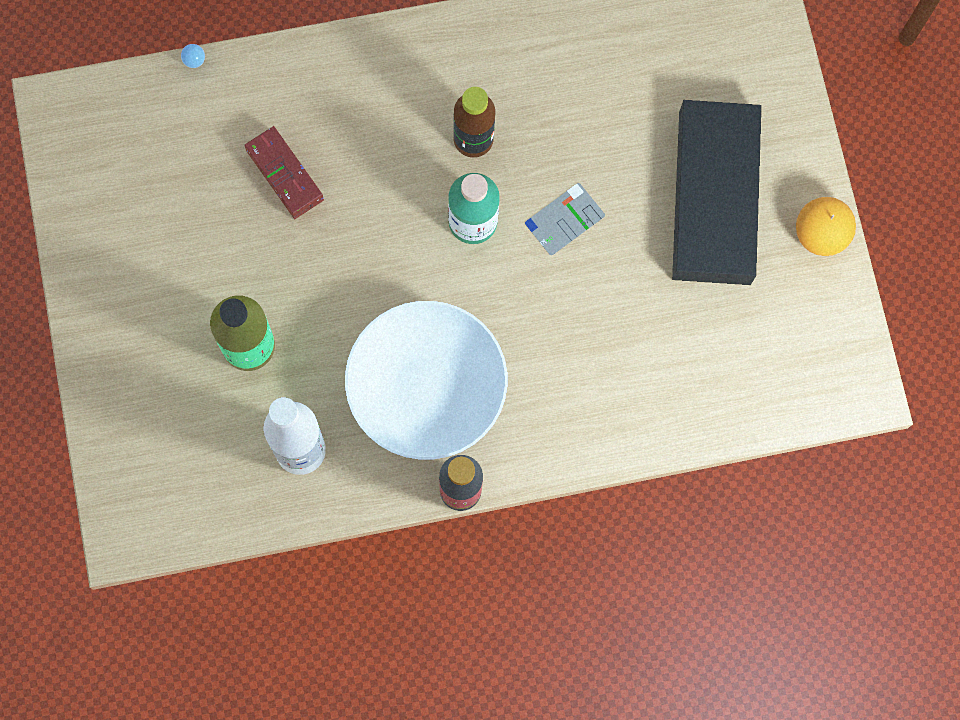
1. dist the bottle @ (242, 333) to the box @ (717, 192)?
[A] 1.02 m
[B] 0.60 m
B
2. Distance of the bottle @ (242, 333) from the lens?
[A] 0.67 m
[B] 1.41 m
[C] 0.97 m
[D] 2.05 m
D
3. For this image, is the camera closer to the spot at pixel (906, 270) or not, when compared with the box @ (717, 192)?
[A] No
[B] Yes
A
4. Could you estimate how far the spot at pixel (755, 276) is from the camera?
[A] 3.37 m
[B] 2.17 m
B
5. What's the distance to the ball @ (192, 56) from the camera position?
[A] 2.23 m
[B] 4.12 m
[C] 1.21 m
A
